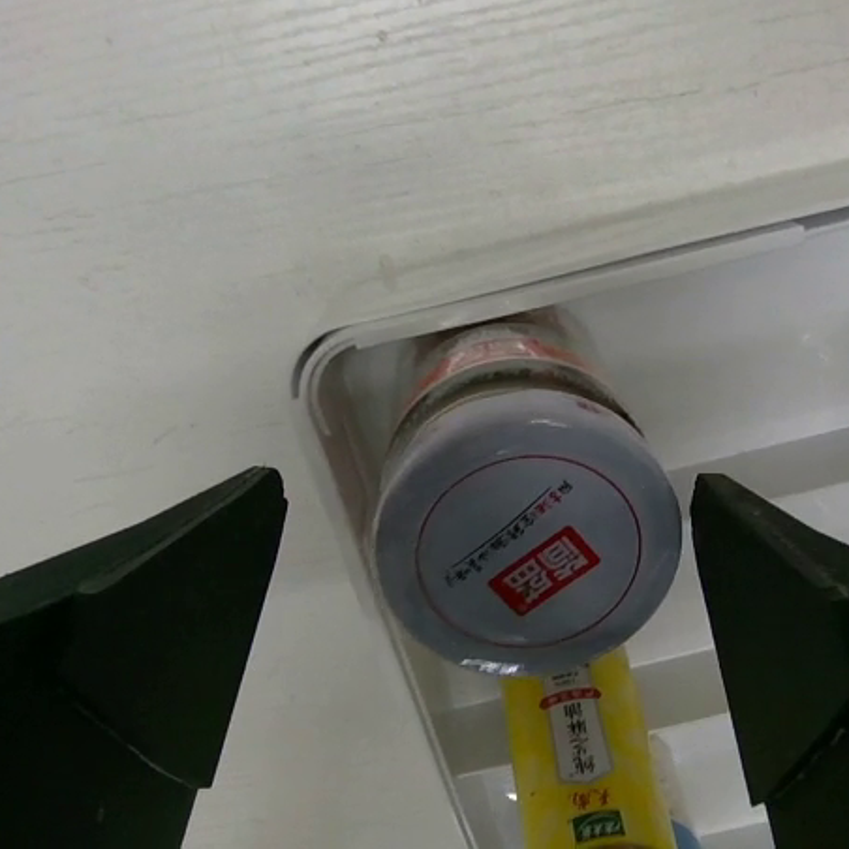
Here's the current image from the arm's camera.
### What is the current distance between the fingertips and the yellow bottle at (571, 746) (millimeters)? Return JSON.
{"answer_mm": 91}

